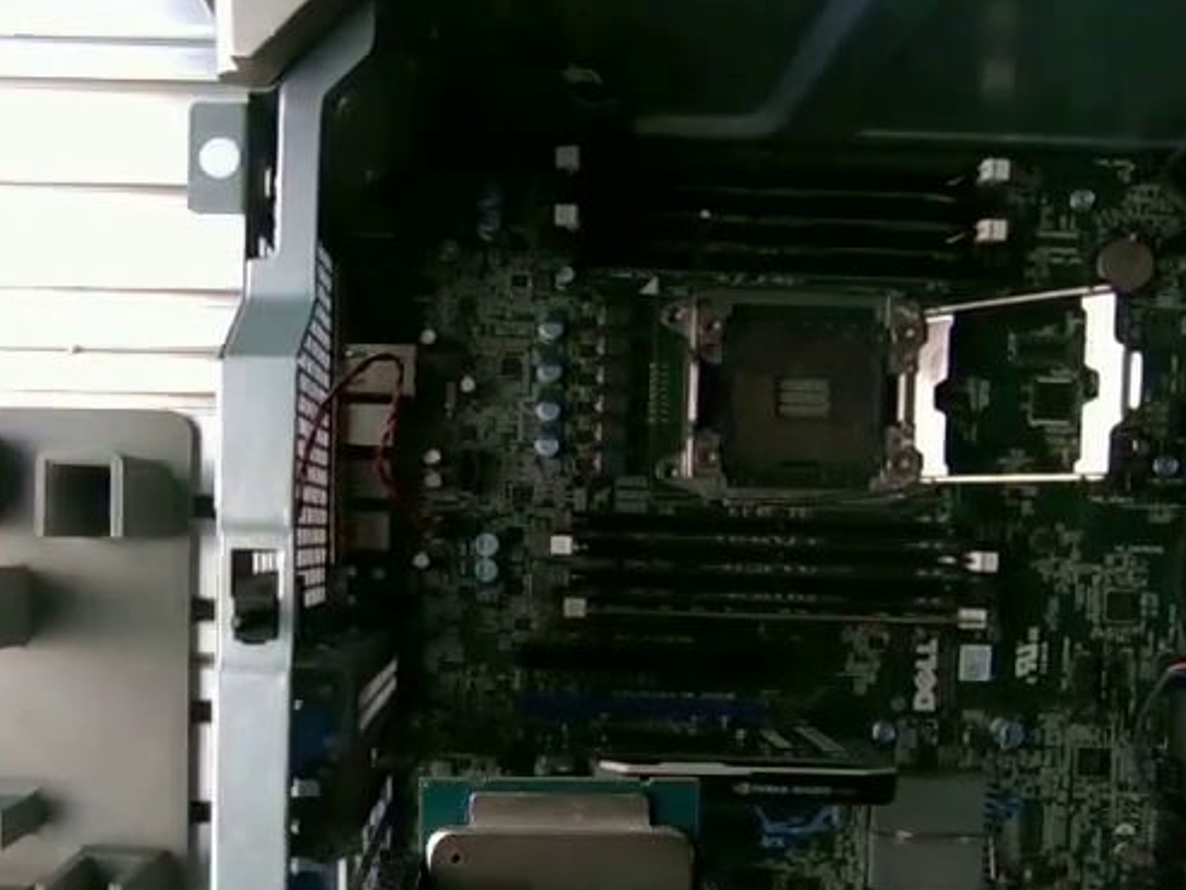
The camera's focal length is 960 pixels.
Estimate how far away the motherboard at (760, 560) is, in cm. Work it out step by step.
Actual span ≈ 28.5 cm
Endpoints: (395, 542), (1169, 581)
Span in pixels = √((1169 − 395)² + (581 − 542)²) = 775 px
Depth = focal length × actual span / span in pixels = 960 × 28.5 / 775 = 35.3 cm
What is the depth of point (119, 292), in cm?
36.4
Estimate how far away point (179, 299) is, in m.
0.36
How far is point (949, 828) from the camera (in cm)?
34.4
